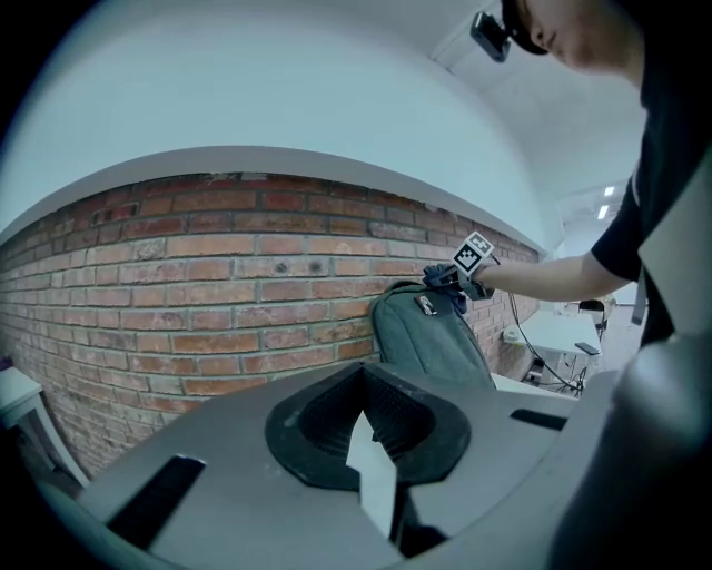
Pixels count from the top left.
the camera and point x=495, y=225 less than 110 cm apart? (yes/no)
yes
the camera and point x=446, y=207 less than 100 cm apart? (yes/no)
yes
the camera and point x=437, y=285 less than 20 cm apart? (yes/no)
no
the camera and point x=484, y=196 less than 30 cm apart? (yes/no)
no
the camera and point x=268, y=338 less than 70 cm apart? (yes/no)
yes
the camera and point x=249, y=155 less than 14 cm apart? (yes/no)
no
